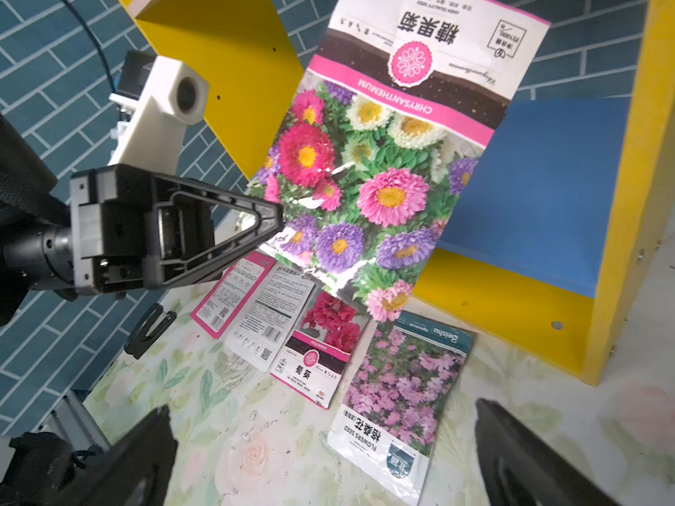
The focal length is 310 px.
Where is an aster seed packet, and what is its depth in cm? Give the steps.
Location: (418, 67)
Endpoints: (298, 89), (471, 176)
Apparent size = √((471 − 298)² + (176 − 89)²) = 194 px
Actual size ≈ 12.2 cm
Depth = focal length × actual size / apparent size = 310 × 12.2 / 194 = 19.5 cm
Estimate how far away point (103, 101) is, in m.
0.676
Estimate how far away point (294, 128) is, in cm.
21.0
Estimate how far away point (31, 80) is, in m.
0.585
